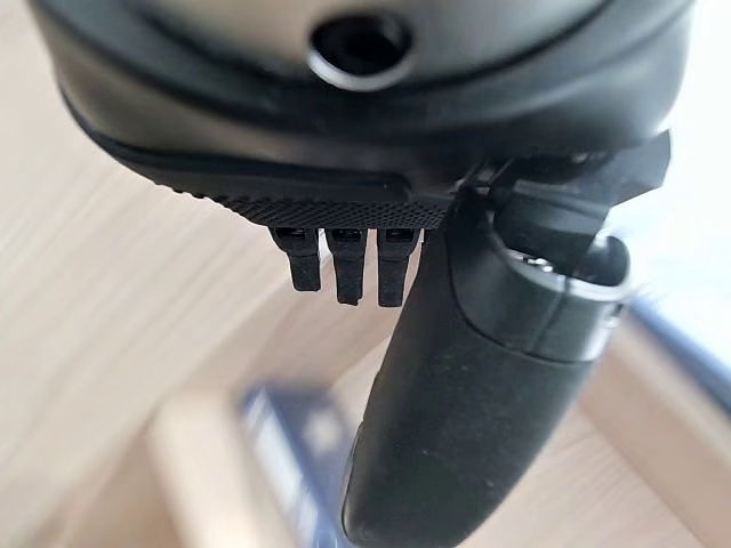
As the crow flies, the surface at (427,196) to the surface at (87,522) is 60 cm.
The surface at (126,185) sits 23 cm from the camera.
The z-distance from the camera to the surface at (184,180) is 6 cm.
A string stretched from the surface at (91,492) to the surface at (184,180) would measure 51 cm.
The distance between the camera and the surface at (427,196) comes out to 6 cm.
